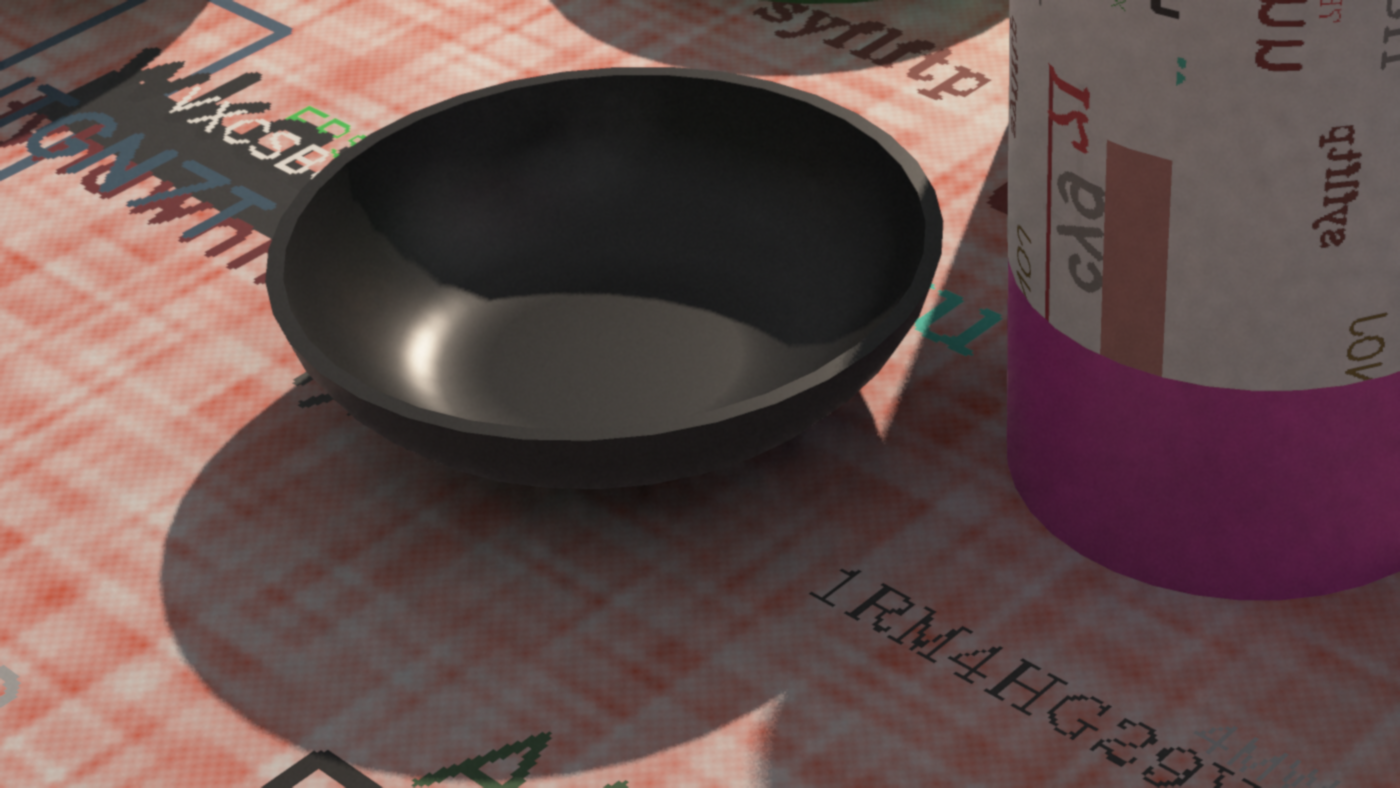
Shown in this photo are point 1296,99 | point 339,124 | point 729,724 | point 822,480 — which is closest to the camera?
point 1296,99

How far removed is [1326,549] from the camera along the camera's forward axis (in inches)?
16.86

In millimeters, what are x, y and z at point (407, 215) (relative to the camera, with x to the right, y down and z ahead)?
(-52, -32, 507)

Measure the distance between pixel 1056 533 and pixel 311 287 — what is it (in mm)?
133

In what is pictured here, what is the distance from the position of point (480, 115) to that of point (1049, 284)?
134mm

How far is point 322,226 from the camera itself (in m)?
0.491

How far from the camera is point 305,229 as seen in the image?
19.11 inches

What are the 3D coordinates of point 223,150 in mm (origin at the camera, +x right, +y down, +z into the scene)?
(-94, -48, 560)

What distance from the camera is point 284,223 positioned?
48.3cm

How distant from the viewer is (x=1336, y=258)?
397 mm

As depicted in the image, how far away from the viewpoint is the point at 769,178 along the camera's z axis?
1.677ft

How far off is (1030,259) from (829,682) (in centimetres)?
7.1

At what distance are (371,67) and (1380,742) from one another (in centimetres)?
26.9

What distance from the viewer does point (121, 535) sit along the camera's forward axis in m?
0.463

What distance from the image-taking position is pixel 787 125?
0.509 metres

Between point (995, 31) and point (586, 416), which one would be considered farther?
point (995, 31)

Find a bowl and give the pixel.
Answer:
(606, 273)

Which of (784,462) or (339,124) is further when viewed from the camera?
(339,124)
